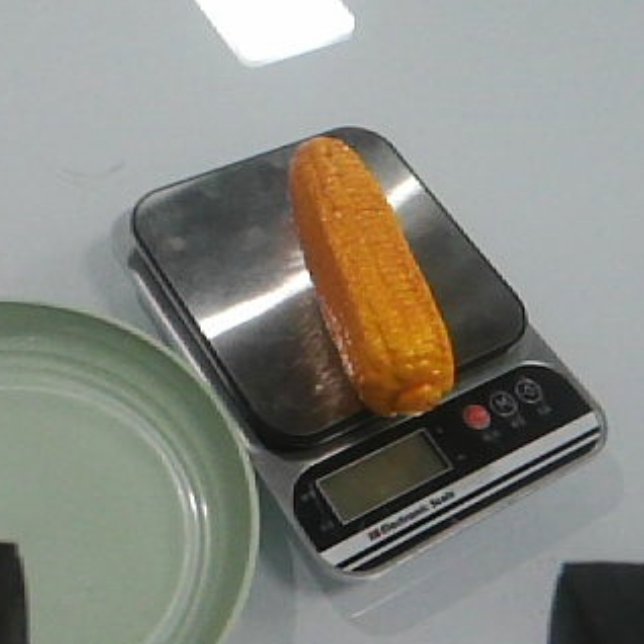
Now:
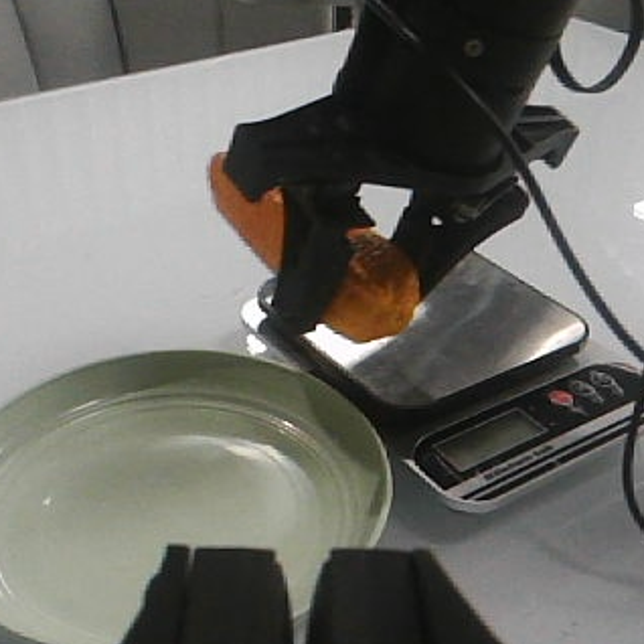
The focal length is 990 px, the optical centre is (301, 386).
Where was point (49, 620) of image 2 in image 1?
out of view
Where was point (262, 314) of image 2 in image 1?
[134, 243]
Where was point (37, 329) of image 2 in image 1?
out of view
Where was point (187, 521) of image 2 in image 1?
hidden
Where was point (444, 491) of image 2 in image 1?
[319, 553]
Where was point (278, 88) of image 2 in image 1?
out of view
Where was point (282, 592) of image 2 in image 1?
on the gripper
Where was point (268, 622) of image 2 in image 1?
on the gripper
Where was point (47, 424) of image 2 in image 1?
out of view
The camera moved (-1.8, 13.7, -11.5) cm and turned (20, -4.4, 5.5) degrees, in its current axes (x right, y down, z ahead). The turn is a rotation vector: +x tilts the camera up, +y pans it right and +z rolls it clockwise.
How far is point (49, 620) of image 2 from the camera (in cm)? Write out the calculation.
Same point in image 1: out of view, so can't triangulate
Depth ≈ 39.5 cm
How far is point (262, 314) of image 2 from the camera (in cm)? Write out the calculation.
Same point in image 1: (134, 243)
Lens distortion: small
Corrected for the turn = (134, 243) rotated by (-20, 4.4, -5.5) degrees = (214, 605)
Shift in y = 605 − 314 = 291 px
Pixels from centre = 605 − 386 = 219 px
Depth = (focal length × move down − pixels from centre × move ahead) ÷ shift = (990 × 13.7 − 219 × (-11.5)) ÷ 291 = (13563 − (-2518.5)) ÷ 291 = 16081.5 ÷ 291 = 55.3 cm
